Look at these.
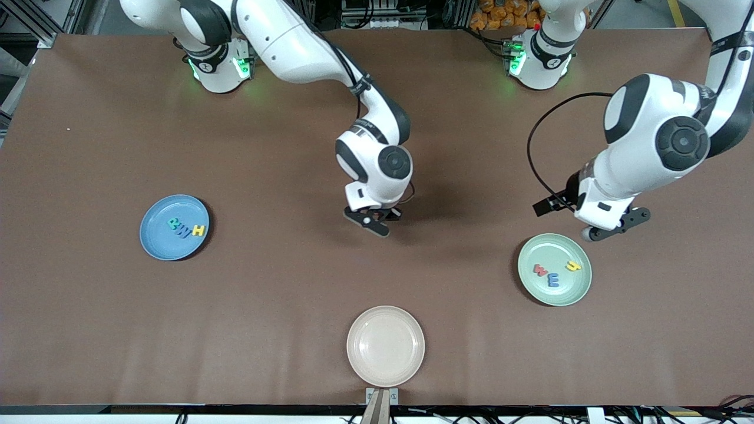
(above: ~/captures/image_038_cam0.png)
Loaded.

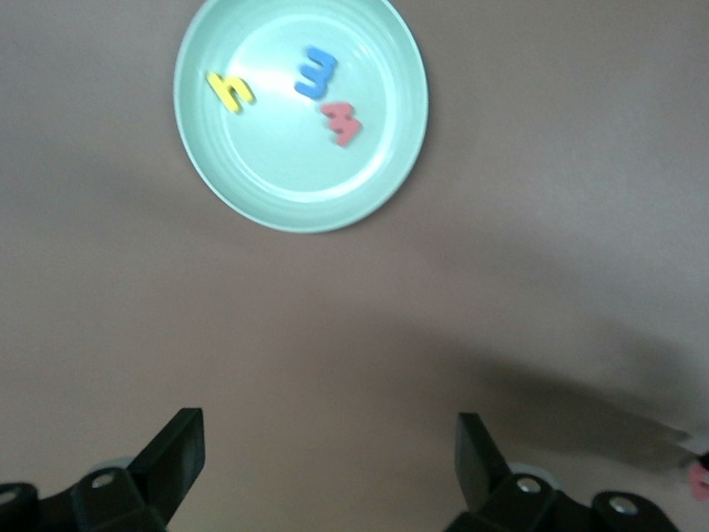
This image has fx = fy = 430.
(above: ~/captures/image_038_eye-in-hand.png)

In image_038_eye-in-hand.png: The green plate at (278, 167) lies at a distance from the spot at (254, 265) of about nine centimetres.
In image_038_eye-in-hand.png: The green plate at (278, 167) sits thirty-seven centimetres from the camera.
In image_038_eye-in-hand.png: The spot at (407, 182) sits thirty-seven centimetres from the camera.
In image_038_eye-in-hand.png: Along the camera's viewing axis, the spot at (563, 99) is thirty-five centimetres out.
